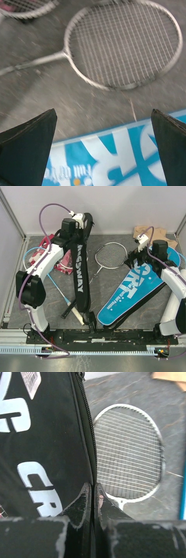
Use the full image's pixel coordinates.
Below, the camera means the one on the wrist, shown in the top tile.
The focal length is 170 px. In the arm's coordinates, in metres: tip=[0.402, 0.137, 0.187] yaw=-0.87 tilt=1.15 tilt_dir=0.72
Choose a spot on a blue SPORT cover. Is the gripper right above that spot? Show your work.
Blue SPORT cover: pixel (128, 159)
Spot straight below the gripper: (107, 126)
Offset right in the image ~ 0.035 m
Offset up in the image ~ -0.056 m
Image right, in the arm's axes = (cos(yaw), sin(yaw)) = (cos(-0.87), sin(-0.87)) = (0.645, -0.764)
Image up, in the arm's axes = (-sin(yaw), cos(yaw)) = (0.764, 0.645)
Move = offset right * image right + offset up * image up = 0.035 * (0.645, -0.764) + (-0.056) * (0.764, 0.645) = (-0.020, -0.063) m
Goal = tip + move = (0.402, 0.137) + (-0.020, -0.063) = (0.382, 0.074) m
Distance to move = sqrt((-0.020)**2 + (-0.063)**2) = 0.066 m
Lined up (within 0.02 m)? 0.066 >= 0.02, so no
